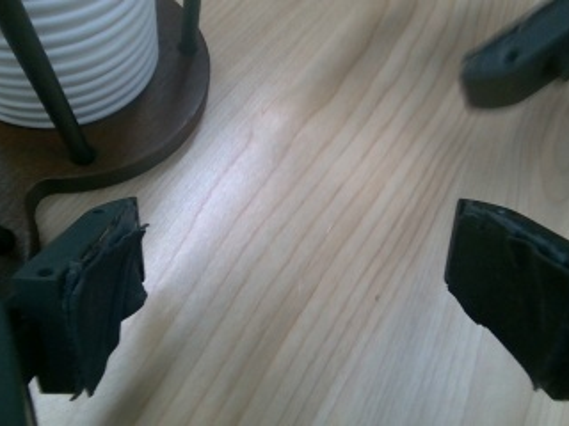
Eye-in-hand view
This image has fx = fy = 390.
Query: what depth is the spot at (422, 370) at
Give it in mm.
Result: 138 mm
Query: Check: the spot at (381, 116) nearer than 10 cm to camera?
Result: no
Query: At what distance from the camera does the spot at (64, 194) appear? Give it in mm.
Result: 133 mm
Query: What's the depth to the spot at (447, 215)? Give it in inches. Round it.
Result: 7 in
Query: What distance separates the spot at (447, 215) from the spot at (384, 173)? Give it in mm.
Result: 31 mm
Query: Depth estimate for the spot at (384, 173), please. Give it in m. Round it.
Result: 0.17 m
